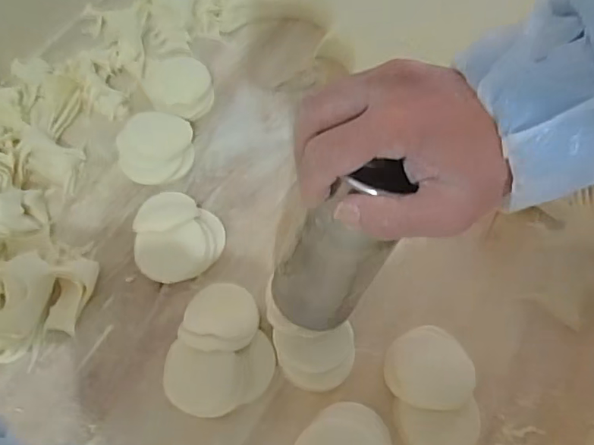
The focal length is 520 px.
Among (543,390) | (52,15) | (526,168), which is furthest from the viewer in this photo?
(52,15)

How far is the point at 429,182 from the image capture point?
0.238 m

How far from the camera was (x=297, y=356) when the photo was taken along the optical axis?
0.391 m

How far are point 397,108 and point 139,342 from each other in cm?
28.3

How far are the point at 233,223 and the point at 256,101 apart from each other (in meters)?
0.141

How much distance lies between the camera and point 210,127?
0.499 meters

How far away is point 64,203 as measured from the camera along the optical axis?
0.453 metres

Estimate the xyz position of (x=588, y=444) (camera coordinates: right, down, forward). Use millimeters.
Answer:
(215, 164, 397)

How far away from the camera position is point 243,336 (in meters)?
0.393

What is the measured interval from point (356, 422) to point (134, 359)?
0.172m

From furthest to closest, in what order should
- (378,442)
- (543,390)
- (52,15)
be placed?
(52,15)
(543,390)
(378,442)

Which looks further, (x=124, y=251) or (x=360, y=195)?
(x=124, y=251)

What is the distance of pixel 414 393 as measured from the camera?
38.0cm

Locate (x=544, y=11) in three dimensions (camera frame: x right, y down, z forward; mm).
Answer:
(121, -104, 256)

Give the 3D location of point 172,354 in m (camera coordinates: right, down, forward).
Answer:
(-0.093, 0.098, 0.385)

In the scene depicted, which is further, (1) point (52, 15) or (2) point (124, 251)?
(1) point (52, 15)

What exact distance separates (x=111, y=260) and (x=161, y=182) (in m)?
0.083

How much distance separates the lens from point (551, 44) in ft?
0.759

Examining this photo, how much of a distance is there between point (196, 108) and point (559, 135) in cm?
36.0

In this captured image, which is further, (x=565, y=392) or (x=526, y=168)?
(x=565, y=392)

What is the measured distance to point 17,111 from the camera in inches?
18.99

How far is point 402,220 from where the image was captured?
239 mm

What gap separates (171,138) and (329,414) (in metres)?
0.275
